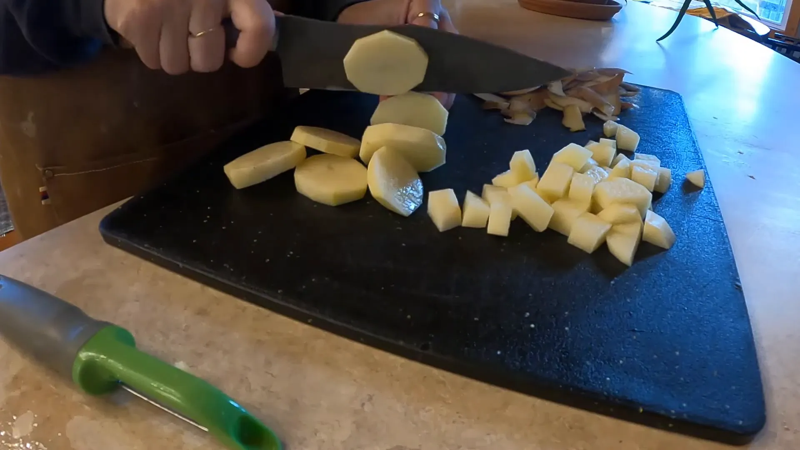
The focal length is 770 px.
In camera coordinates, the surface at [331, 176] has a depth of 21 inches.
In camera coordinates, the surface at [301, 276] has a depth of 18 inches.
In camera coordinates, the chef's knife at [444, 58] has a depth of 21 inches.
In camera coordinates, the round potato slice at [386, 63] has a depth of 21 inches.
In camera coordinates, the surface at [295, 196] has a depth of 21 inches.
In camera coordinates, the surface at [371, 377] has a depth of 16 inches.
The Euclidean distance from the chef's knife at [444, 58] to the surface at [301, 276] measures 8 inches.
